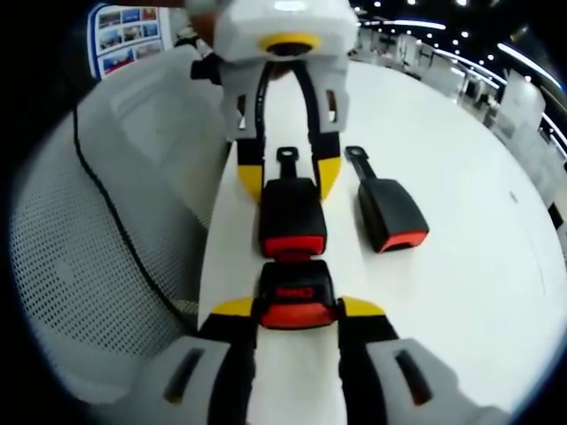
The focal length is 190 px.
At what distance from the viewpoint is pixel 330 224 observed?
0.169m

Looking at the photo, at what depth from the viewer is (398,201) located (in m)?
0.146

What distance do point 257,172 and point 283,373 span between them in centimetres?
15.9

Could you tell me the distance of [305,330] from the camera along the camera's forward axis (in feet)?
0.384

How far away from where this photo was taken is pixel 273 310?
0.107m

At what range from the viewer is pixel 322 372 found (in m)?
0.097

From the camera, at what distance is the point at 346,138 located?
25.6cm

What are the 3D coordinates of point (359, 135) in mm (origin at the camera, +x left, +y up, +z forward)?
(-110, 129, 263)

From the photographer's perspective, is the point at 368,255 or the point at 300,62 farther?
the point at 368,255

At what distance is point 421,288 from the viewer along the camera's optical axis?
5.01 inches

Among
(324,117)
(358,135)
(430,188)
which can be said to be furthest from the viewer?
(358,135)

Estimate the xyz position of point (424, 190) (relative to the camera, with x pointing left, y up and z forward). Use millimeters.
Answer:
(-174, 34, 194)

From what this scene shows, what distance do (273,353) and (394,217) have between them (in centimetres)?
13.9

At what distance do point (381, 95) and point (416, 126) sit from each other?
0.205 meters

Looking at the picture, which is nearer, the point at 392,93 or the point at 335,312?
the point at 335,312

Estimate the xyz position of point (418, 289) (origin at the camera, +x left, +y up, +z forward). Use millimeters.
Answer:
(-113, -64, 127)

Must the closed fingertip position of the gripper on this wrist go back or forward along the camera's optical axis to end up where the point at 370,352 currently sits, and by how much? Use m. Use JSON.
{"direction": "back", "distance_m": 0.074}

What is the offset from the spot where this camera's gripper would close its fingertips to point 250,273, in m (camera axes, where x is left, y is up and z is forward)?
(0.036, 0.017, 0.018)

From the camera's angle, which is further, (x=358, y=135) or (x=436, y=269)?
(x=358, y=135)

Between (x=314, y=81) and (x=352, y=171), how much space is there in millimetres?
124

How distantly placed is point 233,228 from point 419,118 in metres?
0.501

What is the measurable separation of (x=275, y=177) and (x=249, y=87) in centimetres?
10.9

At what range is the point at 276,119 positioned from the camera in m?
0.299

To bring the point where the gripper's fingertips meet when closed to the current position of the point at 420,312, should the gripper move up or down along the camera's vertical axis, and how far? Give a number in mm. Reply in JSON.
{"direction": "down", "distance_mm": 19}

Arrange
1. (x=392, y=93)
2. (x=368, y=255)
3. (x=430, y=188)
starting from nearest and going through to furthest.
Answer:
(x=368, y=255) < (x=430, y=188) < (x=392, y=93)

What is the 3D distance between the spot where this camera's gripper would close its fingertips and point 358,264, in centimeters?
6.1

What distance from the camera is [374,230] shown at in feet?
0.477
